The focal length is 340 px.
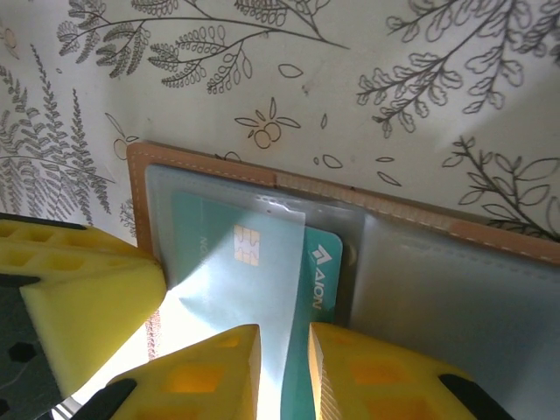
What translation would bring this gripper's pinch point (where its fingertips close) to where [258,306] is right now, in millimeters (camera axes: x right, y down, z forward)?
(-8, -7, 7)

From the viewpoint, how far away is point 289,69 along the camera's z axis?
0.081 meters

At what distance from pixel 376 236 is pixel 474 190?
22mm

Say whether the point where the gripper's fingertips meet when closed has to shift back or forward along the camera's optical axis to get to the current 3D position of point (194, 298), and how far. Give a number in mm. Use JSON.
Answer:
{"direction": "forward", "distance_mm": 22}

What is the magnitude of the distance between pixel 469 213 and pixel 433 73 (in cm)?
2.9

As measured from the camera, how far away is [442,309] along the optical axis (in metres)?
0.073

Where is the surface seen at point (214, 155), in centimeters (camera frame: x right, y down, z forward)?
(-2.0, -1.6, 10.2)

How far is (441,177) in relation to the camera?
7.1cm

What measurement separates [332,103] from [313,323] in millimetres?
55

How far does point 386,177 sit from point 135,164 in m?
0.087

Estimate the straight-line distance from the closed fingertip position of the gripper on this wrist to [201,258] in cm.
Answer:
3.6

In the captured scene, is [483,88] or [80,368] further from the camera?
[80,368]

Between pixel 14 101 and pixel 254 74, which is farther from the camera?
pixel 14 101

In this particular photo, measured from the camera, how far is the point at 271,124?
8.8 centimetres

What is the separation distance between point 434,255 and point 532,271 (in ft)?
0.056

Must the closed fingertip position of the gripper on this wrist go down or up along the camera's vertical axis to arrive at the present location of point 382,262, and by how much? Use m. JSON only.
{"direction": "up", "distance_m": 0.024}

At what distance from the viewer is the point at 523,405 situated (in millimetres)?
71

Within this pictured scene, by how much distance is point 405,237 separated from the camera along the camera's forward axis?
2.87 inches

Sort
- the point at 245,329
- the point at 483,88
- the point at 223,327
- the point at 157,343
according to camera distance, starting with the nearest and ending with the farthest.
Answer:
the point at 483,88 → the point at 245,329 → the point at 223,327 → the point at 157,343

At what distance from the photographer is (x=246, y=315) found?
0.104m

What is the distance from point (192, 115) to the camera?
0.332 feet

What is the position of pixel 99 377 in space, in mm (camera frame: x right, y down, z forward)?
(-115, 105, 212)

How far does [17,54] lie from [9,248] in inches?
3.65

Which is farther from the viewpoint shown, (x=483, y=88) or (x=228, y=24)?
(x=228, y=24)

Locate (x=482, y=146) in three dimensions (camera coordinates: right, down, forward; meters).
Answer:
(0.039, -0.012, 0.065)

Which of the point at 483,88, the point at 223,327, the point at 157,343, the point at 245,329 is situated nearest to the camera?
the point at 483,88

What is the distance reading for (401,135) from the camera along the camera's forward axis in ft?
0.238
